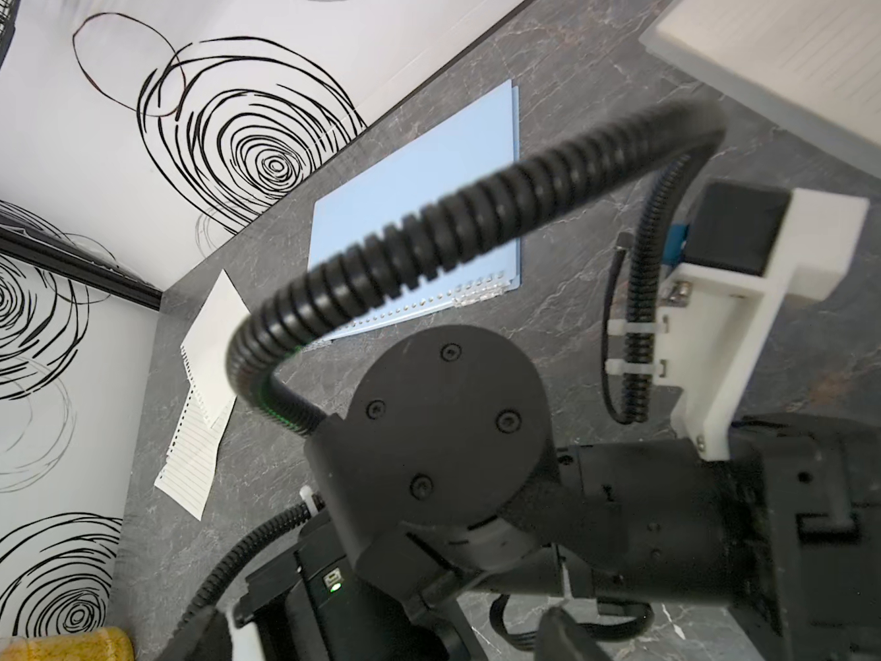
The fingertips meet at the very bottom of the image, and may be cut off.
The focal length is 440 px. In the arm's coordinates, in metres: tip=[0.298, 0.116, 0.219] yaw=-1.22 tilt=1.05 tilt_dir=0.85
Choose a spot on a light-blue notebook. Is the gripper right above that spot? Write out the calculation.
Light-blue notebook: pixel (468, 146)
Spot straight below the gripper: (630, 600)
Gap right in the image ~ -0.063 m
Gap up in the image ~ 0.350 m
Image right, in the arm's axes = (cos(yaw), sin(yaw)) = (cos(-1.22), sin(-1.22)) = (0.344, -0.939)
Image up, in the arm's axes = (-sin(yaw), cos(yaw)) = (0.939, 0.344)
Move = gap right * image right + gap up * image up = -0.063 * (0.344, -0.939) + 0.350 * (0.939, 0.344) = (0.307, 0.180) m
Goal = tip + move = (0.298, 0.116) + (0.307, 0.180) = (0.605, 0.296) m
Length of the move = sqrt(0.307**2 + 0.180**2) = 0.356 m
Lined up (within 0.02 m)? 0.356 >= 0.02, so no
